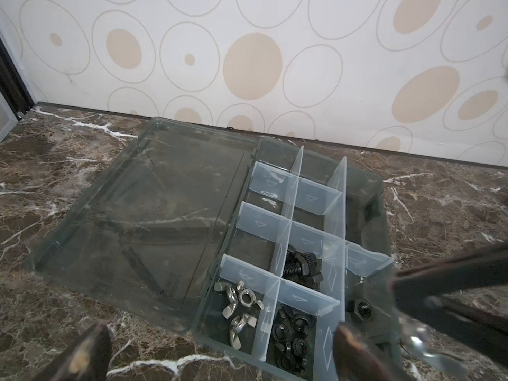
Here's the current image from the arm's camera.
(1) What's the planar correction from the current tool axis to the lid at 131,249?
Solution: left 11.3cm, down 9.5cm
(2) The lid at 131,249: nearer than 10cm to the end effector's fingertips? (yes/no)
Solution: no
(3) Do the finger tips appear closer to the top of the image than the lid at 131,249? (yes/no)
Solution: no
